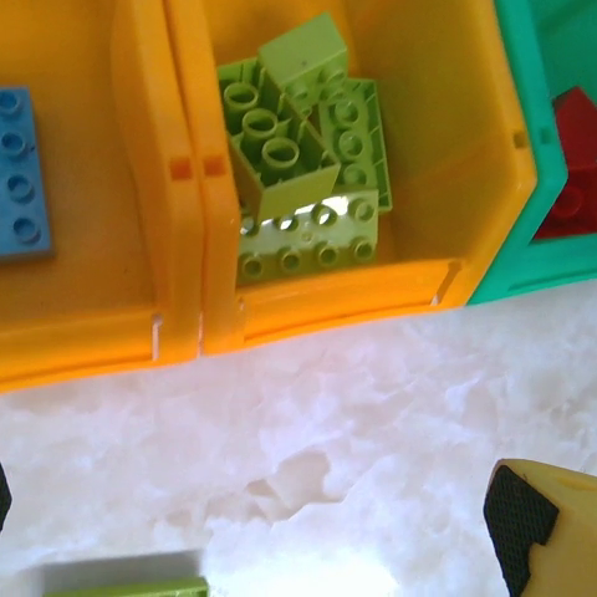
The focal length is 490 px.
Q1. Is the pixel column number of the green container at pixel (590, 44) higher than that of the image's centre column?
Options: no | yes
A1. yes

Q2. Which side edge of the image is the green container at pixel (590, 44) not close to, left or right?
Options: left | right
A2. left

